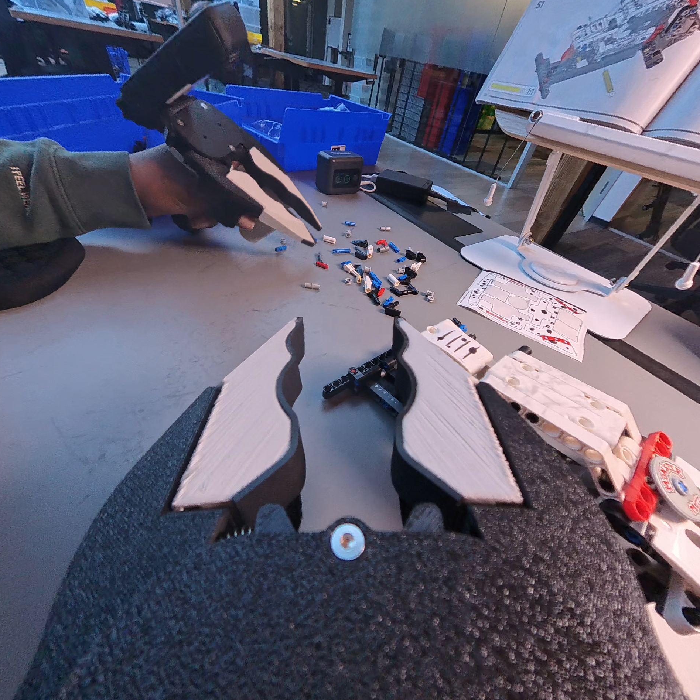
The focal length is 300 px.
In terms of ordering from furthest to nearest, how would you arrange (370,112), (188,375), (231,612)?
(370,112), (188,375), (231,612)

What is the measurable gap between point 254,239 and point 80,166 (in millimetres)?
148

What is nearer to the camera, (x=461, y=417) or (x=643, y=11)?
(x=461, y=417)

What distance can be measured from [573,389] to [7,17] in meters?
3.369

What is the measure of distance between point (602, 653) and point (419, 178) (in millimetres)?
681

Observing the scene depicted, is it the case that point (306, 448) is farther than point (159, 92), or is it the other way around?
point (159, 92)

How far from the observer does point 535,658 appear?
0.040 m

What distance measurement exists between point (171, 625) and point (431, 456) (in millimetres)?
55

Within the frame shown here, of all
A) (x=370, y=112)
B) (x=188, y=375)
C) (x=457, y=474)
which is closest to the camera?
(x=457, y=474)

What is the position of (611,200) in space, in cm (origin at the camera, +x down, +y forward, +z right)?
(-144.7, 288.1, 253.3)

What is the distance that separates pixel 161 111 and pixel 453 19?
5.217 metres

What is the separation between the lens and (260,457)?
0.071 metres

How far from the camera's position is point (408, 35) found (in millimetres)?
4088

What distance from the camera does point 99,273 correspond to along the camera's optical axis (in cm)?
28.8

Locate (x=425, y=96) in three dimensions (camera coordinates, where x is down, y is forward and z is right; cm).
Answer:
(-366.9, 430.5, 109.1)

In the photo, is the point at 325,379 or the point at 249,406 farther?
the point at 325,379

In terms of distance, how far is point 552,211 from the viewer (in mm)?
2171

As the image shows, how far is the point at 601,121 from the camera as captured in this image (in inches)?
11.39

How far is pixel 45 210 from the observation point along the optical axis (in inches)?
9.75

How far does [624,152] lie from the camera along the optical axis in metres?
0.286

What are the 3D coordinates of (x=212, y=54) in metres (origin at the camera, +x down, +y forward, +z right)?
(-0.212, 0.214, -0.099)

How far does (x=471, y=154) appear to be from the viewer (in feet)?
14.339

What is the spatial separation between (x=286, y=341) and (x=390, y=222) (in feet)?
1.423
